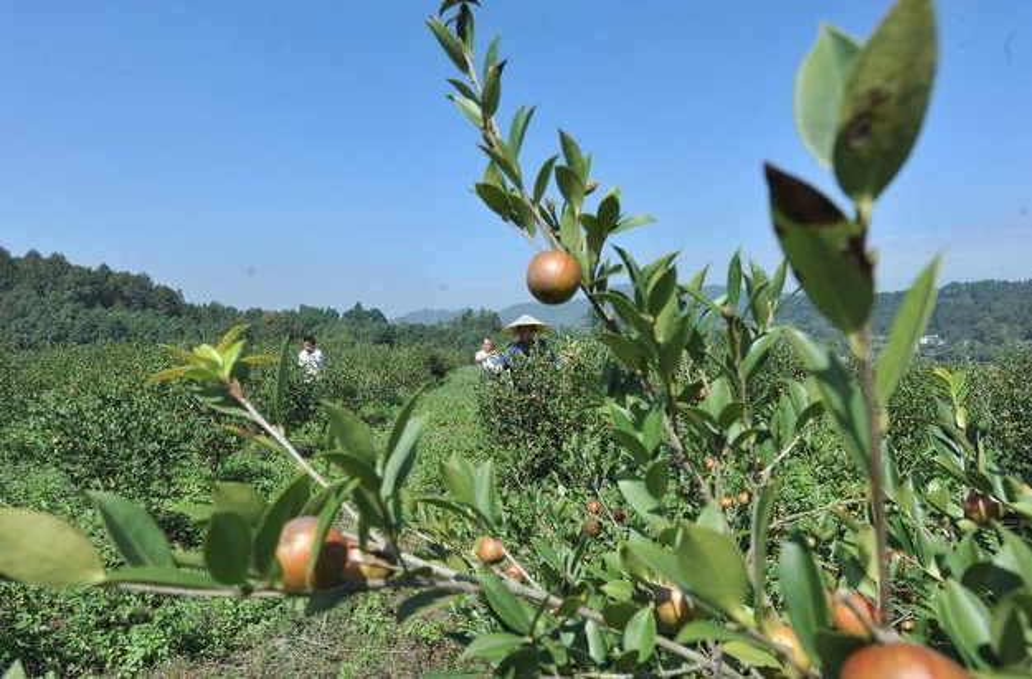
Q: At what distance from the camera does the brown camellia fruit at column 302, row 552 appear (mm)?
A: 374 mm
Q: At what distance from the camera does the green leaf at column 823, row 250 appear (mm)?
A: 248 mm
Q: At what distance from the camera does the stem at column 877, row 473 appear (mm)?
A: 255 mm
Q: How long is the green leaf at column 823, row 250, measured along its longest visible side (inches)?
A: 2 in
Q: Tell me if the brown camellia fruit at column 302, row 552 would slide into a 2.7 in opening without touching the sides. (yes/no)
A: yes
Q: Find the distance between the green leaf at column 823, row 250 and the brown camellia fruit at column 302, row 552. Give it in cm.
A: 27 cm
